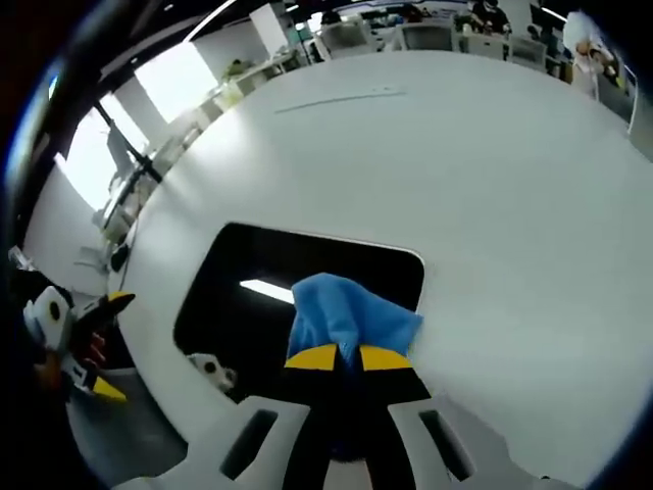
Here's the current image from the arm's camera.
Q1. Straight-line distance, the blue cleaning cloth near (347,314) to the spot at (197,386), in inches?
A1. About 7.0 inches, straight-line.

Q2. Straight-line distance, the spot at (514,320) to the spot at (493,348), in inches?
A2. About 1.0 inches, straight-line.

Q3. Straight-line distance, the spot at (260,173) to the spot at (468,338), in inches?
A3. About 12.1 inches, straight-line.

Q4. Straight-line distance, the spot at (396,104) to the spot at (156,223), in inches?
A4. About 21.3 inches, straight-line.

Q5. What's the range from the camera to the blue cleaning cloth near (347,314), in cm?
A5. That's 11.7 centimeters.

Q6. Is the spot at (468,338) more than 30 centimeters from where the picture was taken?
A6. no

